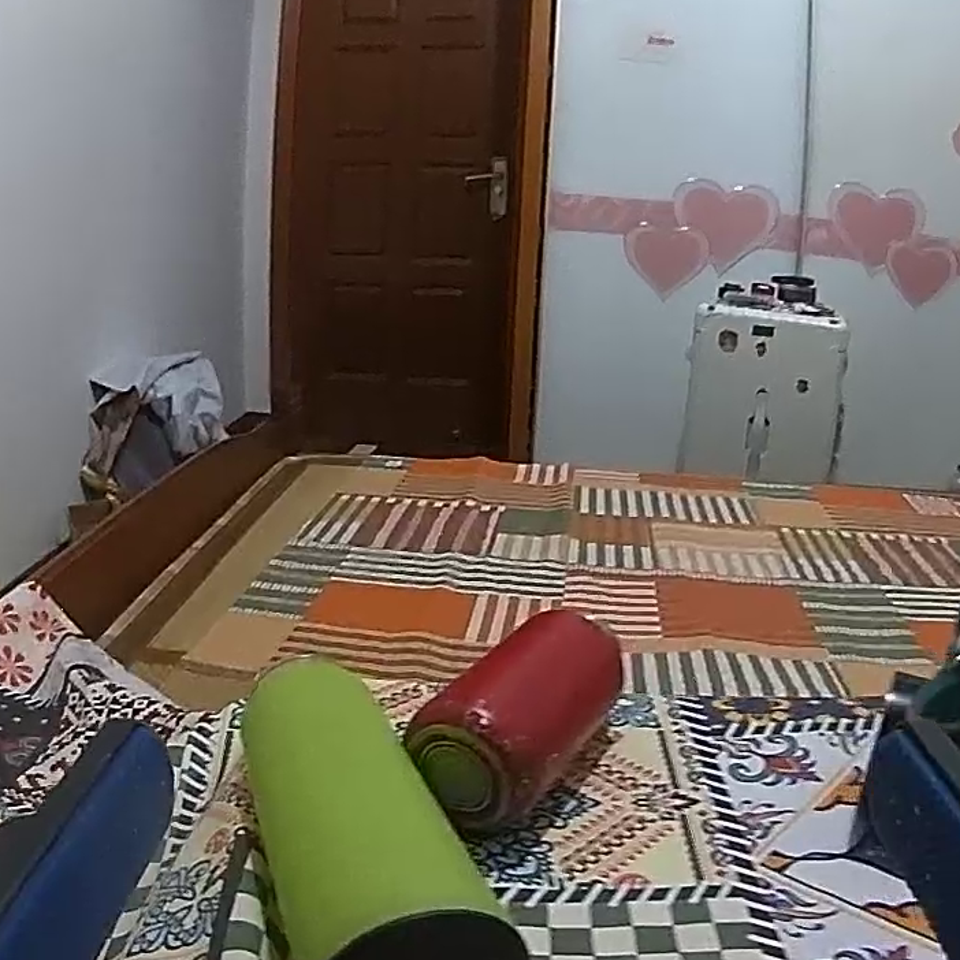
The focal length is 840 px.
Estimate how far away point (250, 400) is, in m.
2.971
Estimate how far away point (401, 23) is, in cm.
257.0
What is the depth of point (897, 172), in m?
2.054
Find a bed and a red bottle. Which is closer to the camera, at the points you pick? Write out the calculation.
Bed: at (796, 550), depth ≈ 116.0 cm
Red bottle: at (523, 735), depth ≈ 31.5 cm
Compare the depths: 31.5 < 116.0
Closer to the camera: red bottle
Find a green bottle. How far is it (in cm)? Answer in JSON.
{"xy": [379, 864], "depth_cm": 21.8}
